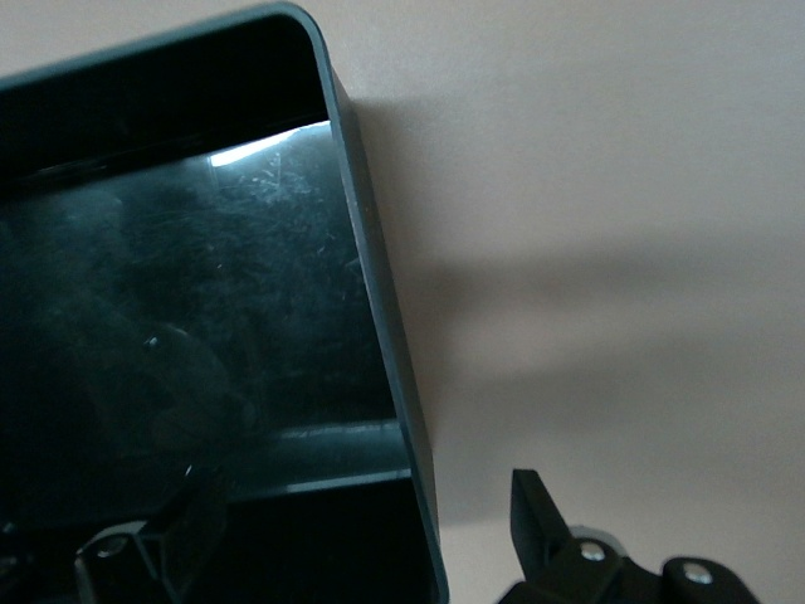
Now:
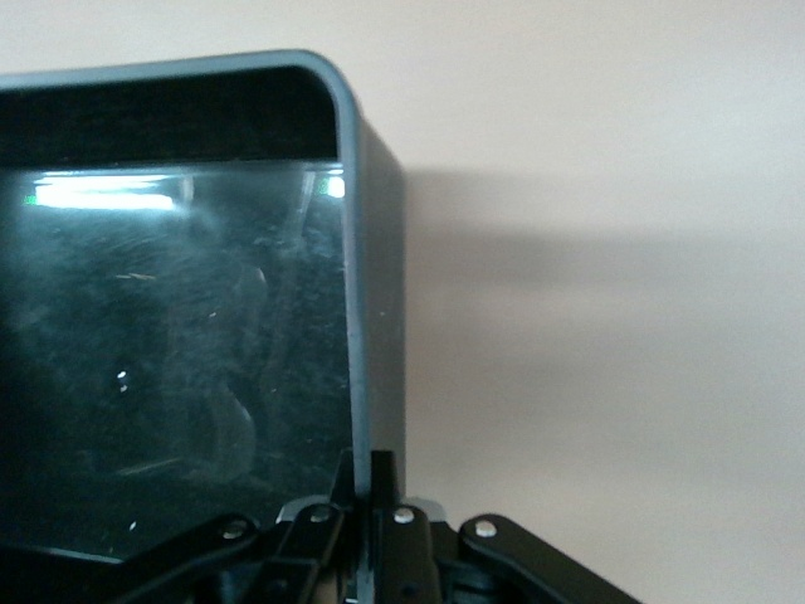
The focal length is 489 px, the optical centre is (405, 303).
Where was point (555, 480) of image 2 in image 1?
out of view
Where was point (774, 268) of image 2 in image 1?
out of view
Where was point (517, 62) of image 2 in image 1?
out of view
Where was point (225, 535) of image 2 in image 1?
on the gripper
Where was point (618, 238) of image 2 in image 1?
out of view
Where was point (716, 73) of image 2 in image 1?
out of view
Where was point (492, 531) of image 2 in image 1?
on the gripper
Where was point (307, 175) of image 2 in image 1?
moved
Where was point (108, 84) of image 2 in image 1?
moved
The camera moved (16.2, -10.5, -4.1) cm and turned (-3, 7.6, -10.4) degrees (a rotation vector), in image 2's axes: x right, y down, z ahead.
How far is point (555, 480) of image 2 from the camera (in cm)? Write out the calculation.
Match in image 1: out of view, so can't triangulate
Depth by eye ≈ 32.5 cm
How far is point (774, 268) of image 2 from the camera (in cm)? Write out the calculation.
Match in image 1: out of view, so can't triangulate
Depth by eye ≈ 28.8 cm
